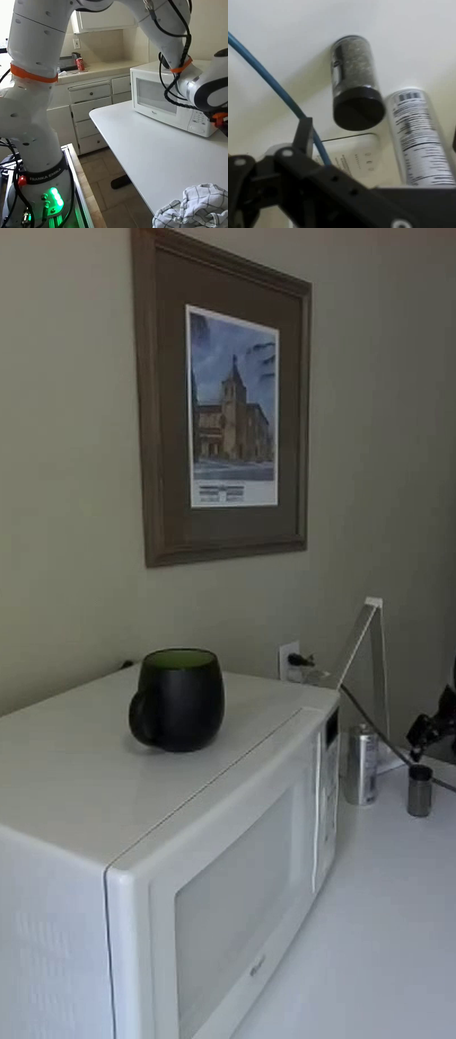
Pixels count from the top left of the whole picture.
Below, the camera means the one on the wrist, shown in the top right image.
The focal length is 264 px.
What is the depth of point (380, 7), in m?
0.253
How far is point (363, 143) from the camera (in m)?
0.393
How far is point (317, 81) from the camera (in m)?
0.319
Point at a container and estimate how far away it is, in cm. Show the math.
Location: (353, 65)
Opposite edges: (332, 88), (376, 78)
Size in the image = √((376 − 332)² + (88 − 78)²) = 45 px
True size ≈ 3.8 cm
Distance from the camera = focal length × true size / size in the image = 264 × 3.8 / 45 = 22.3 cm
